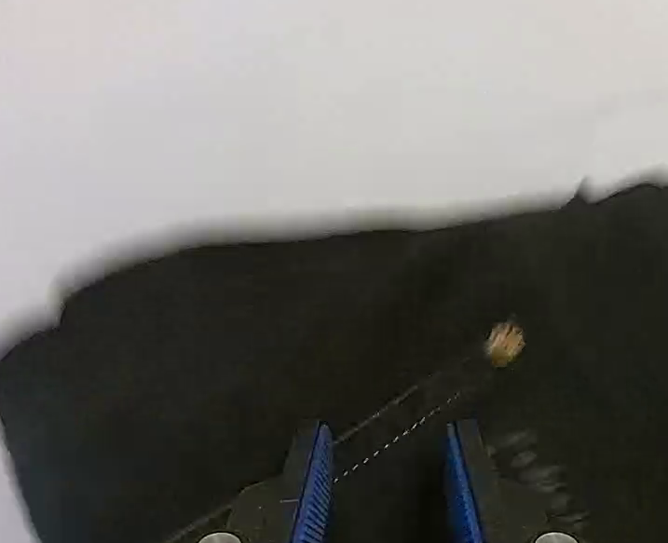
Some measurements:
what depth is the black jeans @ 364,343 at
(Unit: m) Answer in a sentence.

The depth is 0.167 m.

Is it the white bed @ 122,62 or pixel 277,203 that's farther from the camera? Answer in a sentence.

The white bed @ 122,62 lies farther out.

How do pixel 433,494 and pixel 513,328 compare, which is closer to the camera? Answer in a sentence.

The closer one is pixel 433,494.

ok so pixel 434,483 and pixel 503,79, which one is further away from the camera in this shot
Answer in a sentence.

Pixel 503,79 is the farther one.

How far is the black jeans @ 364,343 located from pixel 503,79? (Unit: m) Tell me briefly.

Straight line: 0.243 m.

Depth check: is pixel 304,359 in front of pixel 616,2 from the camera's point of view?

Yes

